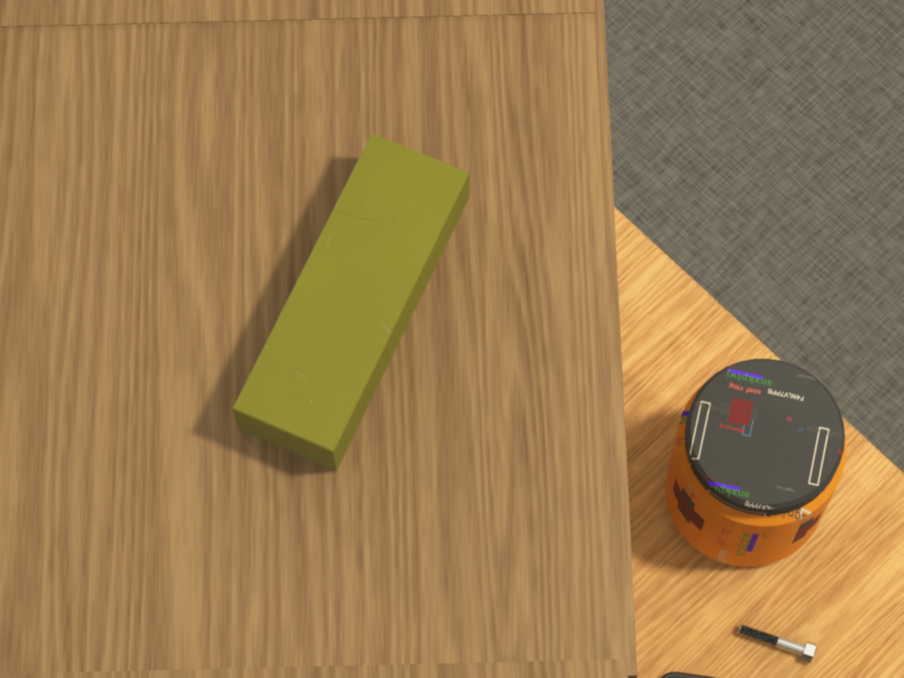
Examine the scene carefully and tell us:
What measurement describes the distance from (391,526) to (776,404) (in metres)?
0.351

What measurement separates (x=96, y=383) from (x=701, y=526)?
0.414 metres

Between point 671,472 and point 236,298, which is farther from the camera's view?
point 671,472

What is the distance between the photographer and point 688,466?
3.900 ft

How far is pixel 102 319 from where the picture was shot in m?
0.911

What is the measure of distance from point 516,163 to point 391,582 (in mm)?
171

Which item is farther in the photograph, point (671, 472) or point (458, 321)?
point (671, 472)

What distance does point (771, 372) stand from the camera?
118.7 centimetres

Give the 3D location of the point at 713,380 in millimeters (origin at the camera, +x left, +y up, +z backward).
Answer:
(-127, -20, -1186)

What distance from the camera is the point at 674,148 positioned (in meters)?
2.091

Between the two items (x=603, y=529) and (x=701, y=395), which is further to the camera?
(x=701, y=395)

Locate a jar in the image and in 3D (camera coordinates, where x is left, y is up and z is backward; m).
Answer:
(755, 462), at (-0.146, -0.059, -1.172)

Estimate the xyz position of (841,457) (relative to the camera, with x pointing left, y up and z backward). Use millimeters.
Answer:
(-187, -57, -1174)

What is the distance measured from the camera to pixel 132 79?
3.103 ft

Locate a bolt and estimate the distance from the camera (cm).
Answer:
(782, 642), 123.6 cm

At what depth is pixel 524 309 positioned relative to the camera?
911mm

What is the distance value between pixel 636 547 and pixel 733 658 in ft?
0.248

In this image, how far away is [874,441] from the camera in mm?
1998

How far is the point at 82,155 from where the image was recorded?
3.066 feet
